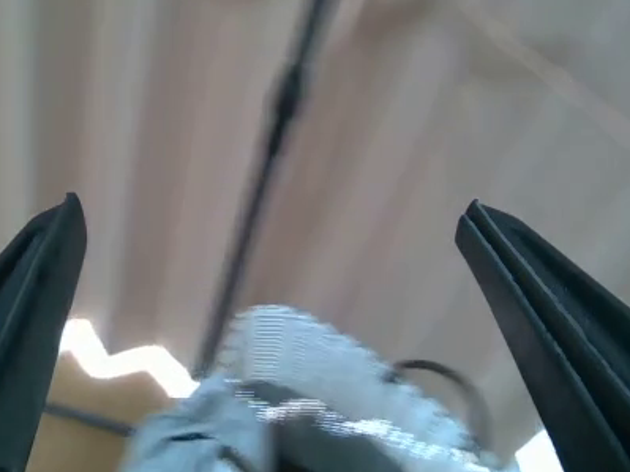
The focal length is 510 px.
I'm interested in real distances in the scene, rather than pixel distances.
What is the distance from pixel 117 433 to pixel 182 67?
0.688 meters

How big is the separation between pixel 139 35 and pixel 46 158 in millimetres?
274

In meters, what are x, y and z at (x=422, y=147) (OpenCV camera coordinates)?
(0.178, -0.151, 0.906)

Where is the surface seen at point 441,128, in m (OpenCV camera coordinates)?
(0.205, -0.179, 0.888)

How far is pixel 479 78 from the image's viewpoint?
0.839 metres

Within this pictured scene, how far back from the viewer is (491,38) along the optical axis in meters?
0.800

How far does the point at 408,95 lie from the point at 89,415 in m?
0.827

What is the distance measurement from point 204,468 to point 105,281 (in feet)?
2.057

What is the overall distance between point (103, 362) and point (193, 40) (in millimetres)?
688

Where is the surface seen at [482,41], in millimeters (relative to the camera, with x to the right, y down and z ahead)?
(245, -290, 802)

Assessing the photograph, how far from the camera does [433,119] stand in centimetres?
87.6

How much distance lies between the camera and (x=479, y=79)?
0.841 m

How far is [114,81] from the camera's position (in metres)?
0.773

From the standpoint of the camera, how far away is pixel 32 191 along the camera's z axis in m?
0.864

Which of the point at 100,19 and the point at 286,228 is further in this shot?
the point at 286,228

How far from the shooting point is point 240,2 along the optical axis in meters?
0.708

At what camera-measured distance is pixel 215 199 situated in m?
0.920

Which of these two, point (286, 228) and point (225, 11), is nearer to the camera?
point (225, 11)

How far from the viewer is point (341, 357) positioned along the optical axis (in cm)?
76.8

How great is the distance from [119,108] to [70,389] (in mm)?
571
